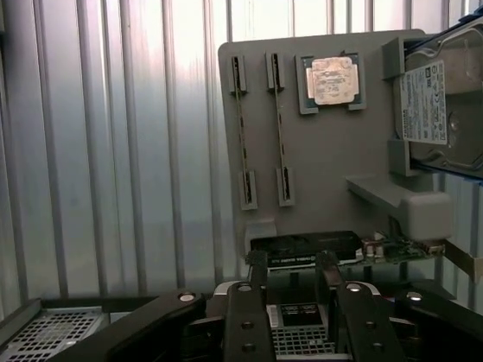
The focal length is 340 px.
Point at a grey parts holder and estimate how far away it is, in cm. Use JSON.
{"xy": [331, 145], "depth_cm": 34.1}
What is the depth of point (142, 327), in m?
0.084
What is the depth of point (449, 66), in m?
0.236
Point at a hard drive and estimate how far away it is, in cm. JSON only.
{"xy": [460, 100], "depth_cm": 22.9}
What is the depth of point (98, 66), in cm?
32.9
